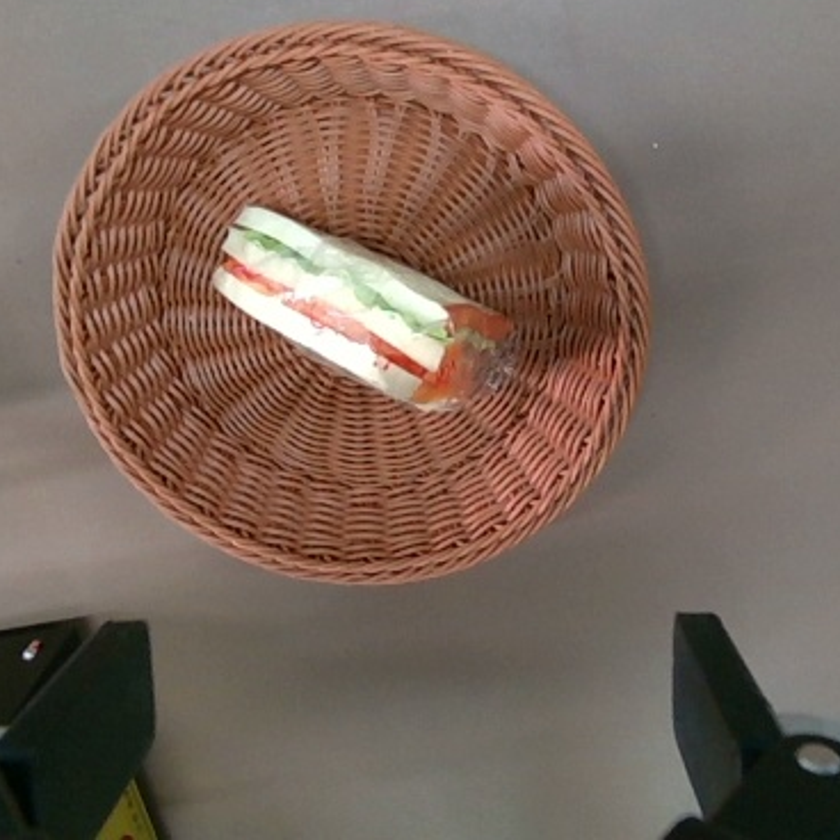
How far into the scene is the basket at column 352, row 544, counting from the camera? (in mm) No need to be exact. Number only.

493

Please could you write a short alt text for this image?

A wrapped sandwich in a round woven basket, seen from above.

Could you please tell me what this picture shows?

The picture shows a plastic-wrapped sandwich lying in a round, brown woven basket on a plain greyish surface, with dark gripper fingers visible at the lower edges.

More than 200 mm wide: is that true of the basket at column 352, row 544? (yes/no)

Yes

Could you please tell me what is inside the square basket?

The basket is actually round rather than square, and it holds a wrapped sandwich.

